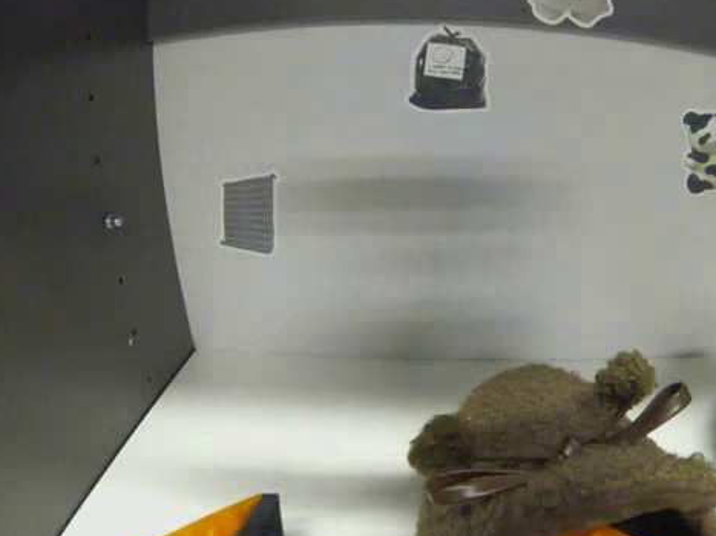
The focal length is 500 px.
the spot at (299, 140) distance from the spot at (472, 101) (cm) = 9.1
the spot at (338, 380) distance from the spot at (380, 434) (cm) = 5.6
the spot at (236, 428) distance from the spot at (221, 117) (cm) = 18.6
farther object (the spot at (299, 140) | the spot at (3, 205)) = spot at (299, 140)
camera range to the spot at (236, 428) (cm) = 23.6
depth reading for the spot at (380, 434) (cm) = 23.0
